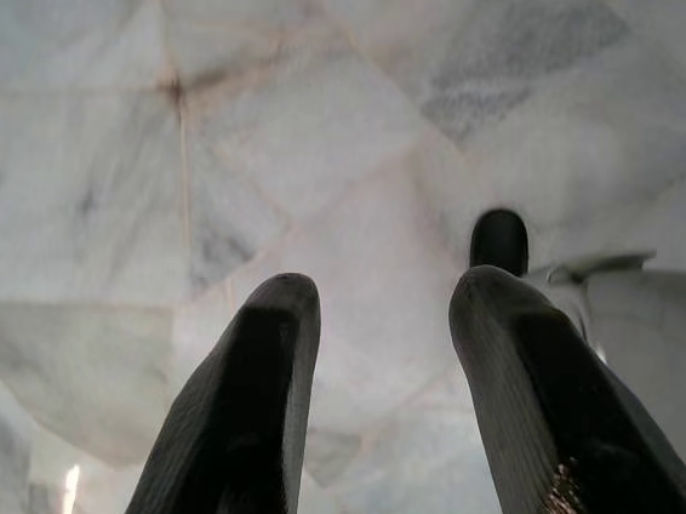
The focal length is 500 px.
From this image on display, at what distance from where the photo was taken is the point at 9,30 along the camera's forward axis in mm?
777

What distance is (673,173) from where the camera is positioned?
59.4 cm

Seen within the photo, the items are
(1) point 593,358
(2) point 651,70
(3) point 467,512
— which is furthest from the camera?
(3) point 467,512

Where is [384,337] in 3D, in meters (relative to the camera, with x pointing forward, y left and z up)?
(0.667, -0.057, -0.109)

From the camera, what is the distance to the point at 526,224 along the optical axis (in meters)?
0.627

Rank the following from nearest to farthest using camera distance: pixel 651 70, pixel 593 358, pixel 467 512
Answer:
1. pixel 593 358
2. pixel 651 70
3. pixel 467 512

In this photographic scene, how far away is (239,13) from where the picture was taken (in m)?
0.664

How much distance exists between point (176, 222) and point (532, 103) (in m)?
0.504

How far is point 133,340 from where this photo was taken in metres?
0.732

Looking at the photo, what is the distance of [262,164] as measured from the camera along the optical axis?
2.218 ft

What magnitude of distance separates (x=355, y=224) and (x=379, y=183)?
0.207ft

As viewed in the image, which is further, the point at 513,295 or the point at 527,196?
the point at 527,196

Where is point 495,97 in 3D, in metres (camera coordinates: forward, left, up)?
(0.621, -0.193, 0.202)

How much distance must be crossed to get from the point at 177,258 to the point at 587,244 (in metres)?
0.552

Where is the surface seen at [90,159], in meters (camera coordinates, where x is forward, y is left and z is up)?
(0.725, 0.369, 0.143)

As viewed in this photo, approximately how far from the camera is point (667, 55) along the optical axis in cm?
58.7

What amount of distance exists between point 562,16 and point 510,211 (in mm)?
246

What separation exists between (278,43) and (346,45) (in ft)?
0.302

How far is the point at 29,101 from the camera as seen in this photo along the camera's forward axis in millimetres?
757

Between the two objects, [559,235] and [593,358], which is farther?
[559,235]

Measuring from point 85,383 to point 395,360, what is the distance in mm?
473

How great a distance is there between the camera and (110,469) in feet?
2.510

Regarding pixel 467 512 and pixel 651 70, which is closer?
pixel 651 70
